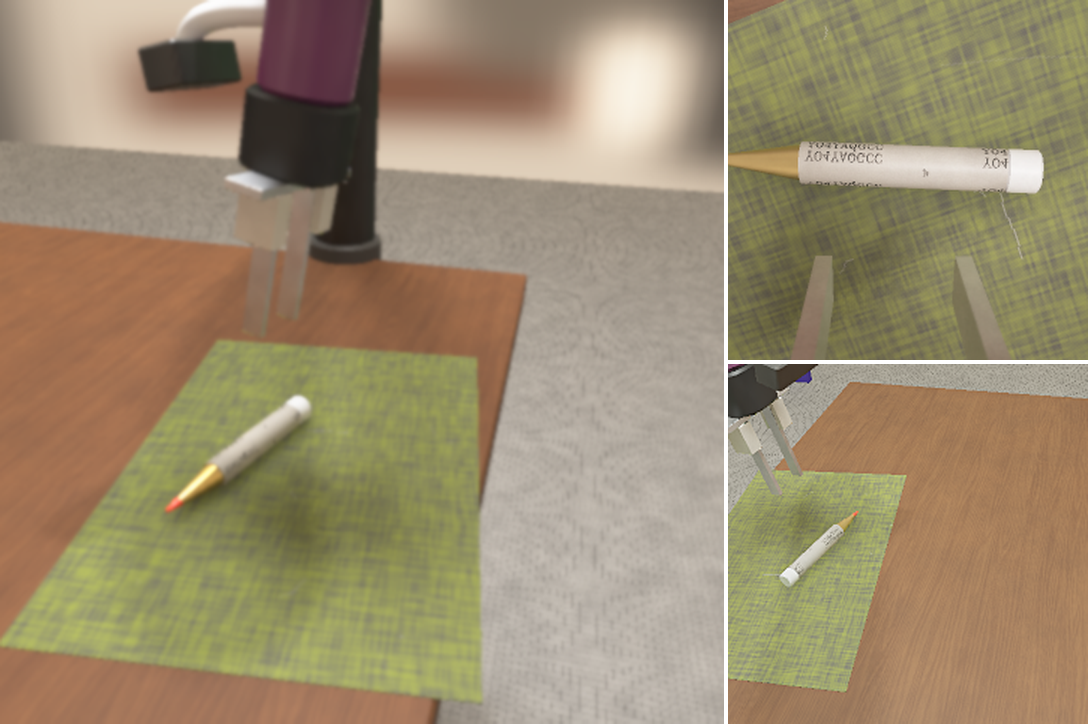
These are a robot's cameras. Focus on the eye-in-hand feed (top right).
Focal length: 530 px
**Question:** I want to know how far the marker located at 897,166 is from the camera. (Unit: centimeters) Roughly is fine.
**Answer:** 22

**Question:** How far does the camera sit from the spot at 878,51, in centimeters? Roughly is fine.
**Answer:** 23

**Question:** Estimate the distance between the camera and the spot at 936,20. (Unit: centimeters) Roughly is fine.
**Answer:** 23

